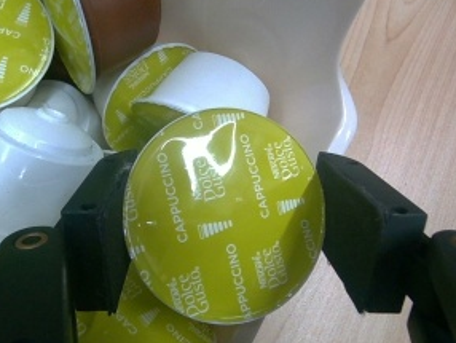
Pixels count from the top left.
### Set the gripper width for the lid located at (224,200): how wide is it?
About 5.0 centimetres.

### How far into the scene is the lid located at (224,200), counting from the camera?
About 8.4 centimetres.

